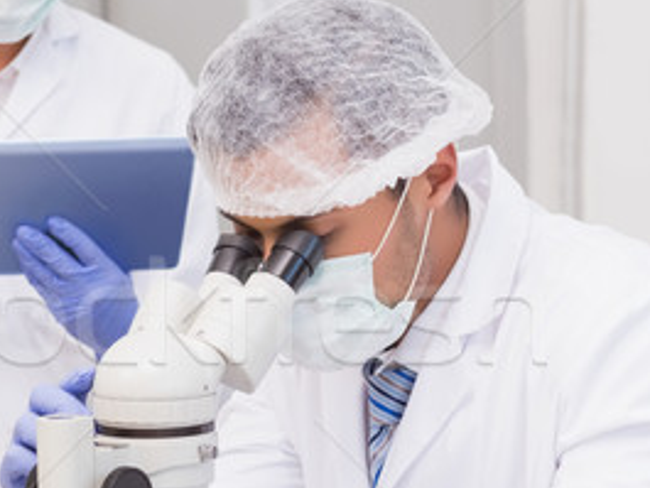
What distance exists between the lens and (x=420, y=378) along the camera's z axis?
176cm

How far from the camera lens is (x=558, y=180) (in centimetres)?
306

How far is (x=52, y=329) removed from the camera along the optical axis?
2421 mm

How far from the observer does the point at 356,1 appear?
5.60 feet

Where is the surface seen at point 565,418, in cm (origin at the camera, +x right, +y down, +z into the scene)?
(21, 15, 163)

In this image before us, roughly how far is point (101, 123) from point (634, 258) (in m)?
1.01

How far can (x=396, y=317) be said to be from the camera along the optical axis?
168 cm

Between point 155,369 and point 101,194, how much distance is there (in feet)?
2.63

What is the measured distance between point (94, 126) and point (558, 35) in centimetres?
88

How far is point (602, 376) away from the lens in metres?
1.61

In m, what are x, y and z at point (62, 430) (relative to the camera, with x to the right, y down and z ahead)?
(-0.20, 0.14, 1.40)

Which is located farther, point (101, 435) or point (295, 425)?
point (295, 425)

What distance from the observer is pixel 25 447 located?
1.68 meters

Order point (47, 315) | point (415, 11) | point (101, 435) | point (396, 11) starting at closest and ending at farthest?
point (101, 435)
point (396, 11)
point (47, 315)
point (415, 11)

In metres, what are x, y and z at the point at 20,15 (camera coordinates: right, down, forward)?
(-0.39, -0.29, 2.39)

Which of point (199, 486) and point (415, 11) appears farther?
point (415, 11)

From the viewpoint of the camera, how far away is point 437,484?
1.74 m

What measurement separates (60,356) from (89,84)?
0.38 m

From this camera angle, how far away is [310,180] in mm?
1614

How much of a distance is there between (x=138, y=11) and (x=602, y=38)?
1.08 meters

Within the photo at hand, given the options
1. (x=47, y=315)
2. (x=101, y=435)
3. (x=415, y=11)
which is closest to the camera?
(x=101, y=435)

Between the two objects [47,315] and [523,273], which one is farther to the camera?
[47,315]

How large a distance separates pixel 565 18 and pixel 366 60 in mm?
1430
